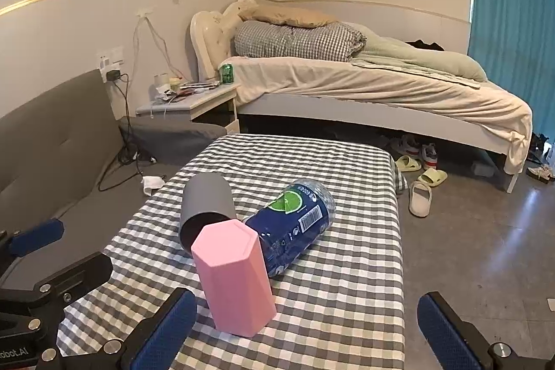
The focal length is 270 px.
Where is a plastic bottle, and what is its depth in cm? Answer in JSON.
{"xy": [288, 225], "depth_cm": 26.5}
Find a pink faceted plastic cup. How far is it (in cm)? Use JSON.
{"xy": [228, 256], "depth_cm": 18.3}
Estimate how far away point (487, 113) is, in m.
1.16
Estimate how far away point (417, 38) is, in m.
2.16
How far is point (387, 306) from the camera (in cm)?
25.5
